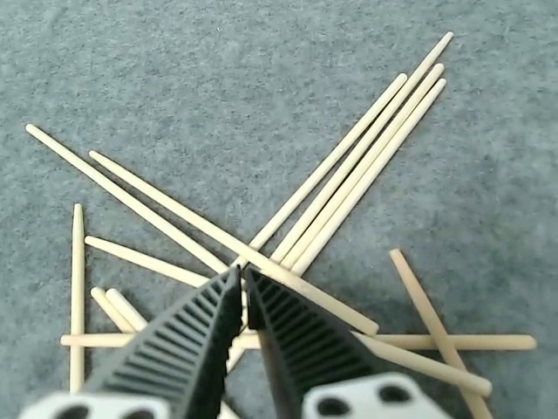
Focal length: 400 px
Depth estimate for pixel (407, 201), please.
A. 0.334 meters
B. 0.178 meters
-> B
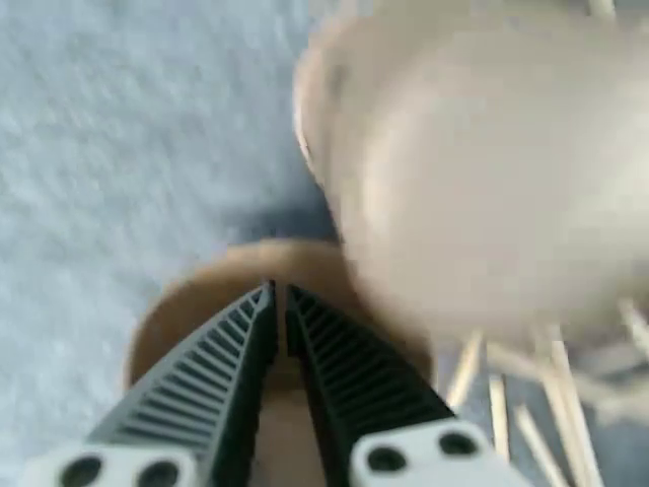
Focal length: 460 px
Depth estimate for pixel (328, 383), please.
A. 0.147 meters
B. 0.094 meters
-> B
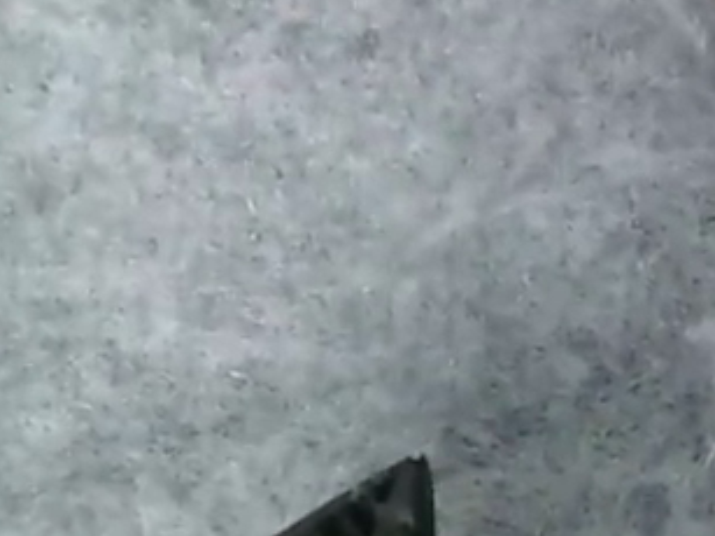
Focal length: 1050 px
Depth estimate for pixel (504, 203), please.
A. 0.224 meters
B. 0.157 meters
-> B
